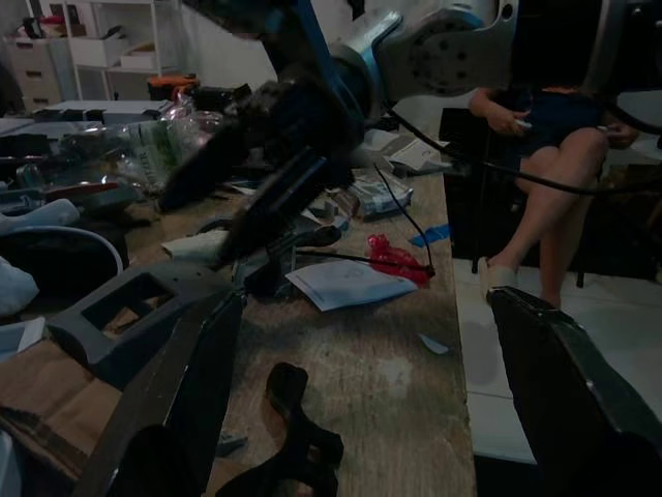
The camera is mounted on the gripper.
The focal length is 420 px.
Query: Along the camera's viewing axis, how much farther is the surface at 66,228 than the surface at 457,30?
1) 0.088 meters
2) 0.045 meters
Result: 2) 0.045 meters
Query: Along the camera's viewing axis, how much farther is the surface at 339,65 than the surface at 23,354?
1) 0.099 meters
2) 0.048 meters
Result: 2) 0.048 meters
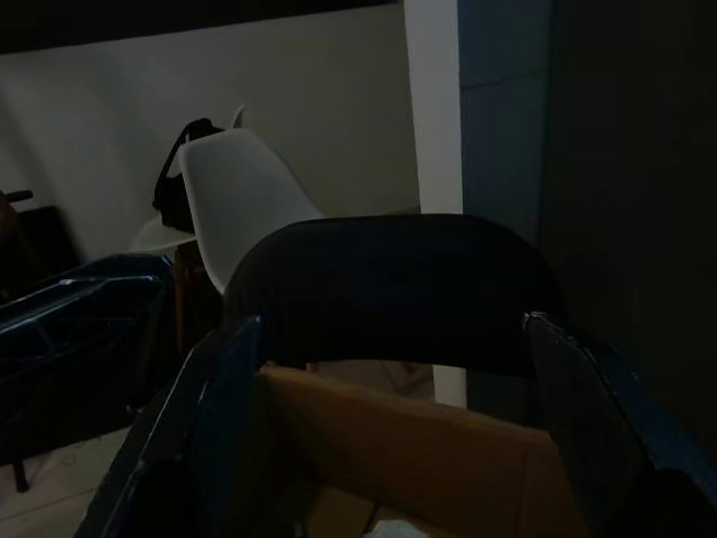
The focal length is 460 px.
Query: Along the camera's viewing axis, how much farther is the surface at 425,35 than the surface at 206,388?
1) 1.636 meters
2) 0.519 meters
3) 0.292 meters
4) 0.922 meters
Result: 2) 0.519 meters
Query: Along the camera's viewing axis, how much farther is the surface at 342,480 than the surface at 207,351?
1) 1.868 meters
2) 0.910 meters
3) 0.443 meters
Result: 3) 0.443 meters
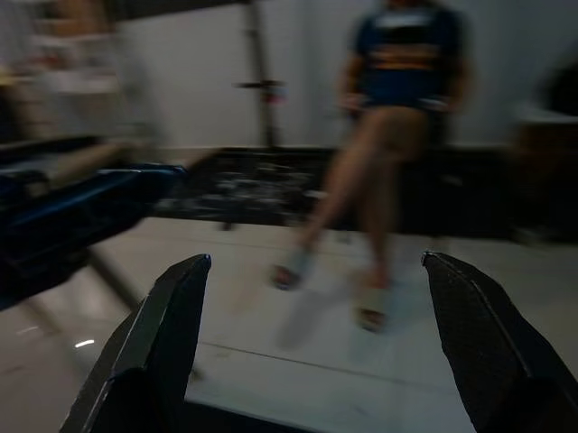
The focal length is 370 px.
Query: Along the camera's viewing axis, how much farther is the surface at 379,334 than the surface at 456,291?
1) 0.965 meters
2) 1.631 meters
Result: 1) 0.965 meters
